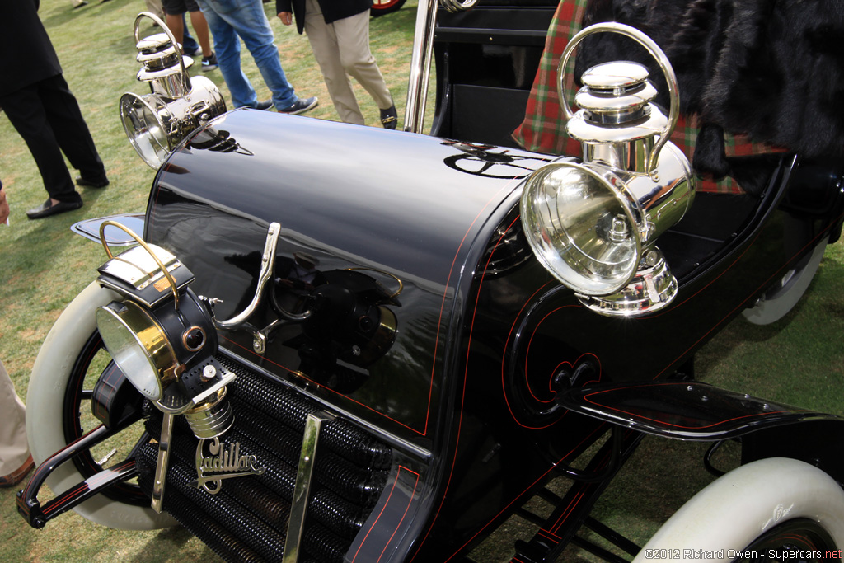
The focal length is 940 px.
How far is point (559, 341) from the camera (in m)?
1.12
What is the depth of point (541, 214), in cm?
98.0
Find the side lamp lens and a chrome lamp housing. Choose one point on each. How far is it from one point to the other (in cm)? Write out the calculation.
Side lamp lens: pixel (581, 227), depth: about 99.2 cm
Chrome lamp housing: pixel (611, 187), depth: about 91.1 cm
Offset in the image plane: about 3.8 cm
Depth offset = 99.2 - 91.1 = 8.1 cm
Straight-line distance = sqrt(offset in the image plane^2 + depth offset^2) = sqrt(3.8^2 + 8.1^2) = 8.9 cm
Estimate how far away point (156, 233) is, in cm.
131.6
